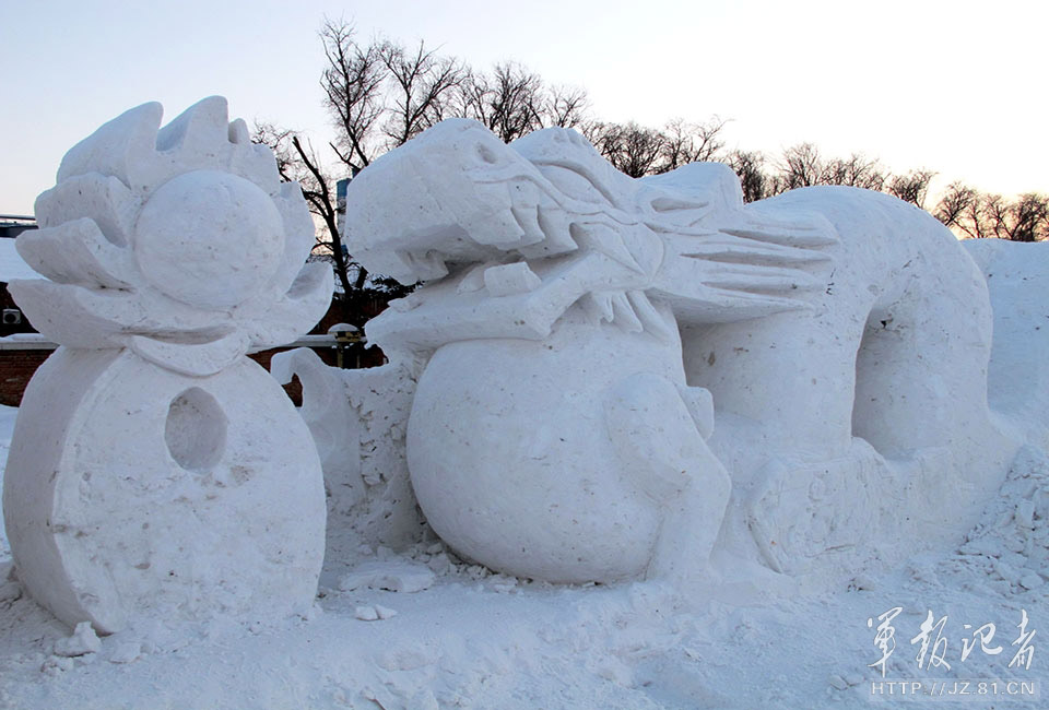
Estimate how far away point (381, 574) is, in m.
2.62
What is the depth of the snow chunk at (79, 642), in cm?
191.2
